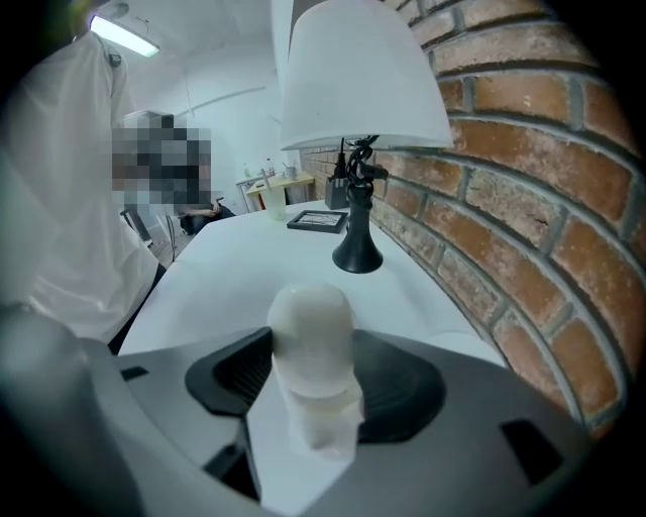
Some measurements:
what depth is pixel (248, 378) at
Reply in plain English. Answer: Around 6.2 cm.
What distance is pixel (317, 259) from the camera at? Reply in plain English. Answer: That's 30.3 cm.
If you stretched a string from pixel (248, 378) straight to pixel (371, 387), how long would it be? Reply in plain English. Answer: About 6.7 cm, straight-line.
Is pixel (453, 318) in excess of 40 cm from the lens? Answer: No.
Is distance camera to pixel (371, 387) smaller than 4.3 cm? Answer: No.
Of pixel (394, 179) and pixel (346, 360), which is a longer way from the camera? Reply in plain English. Answer: Pixel (394, 179), by depth.
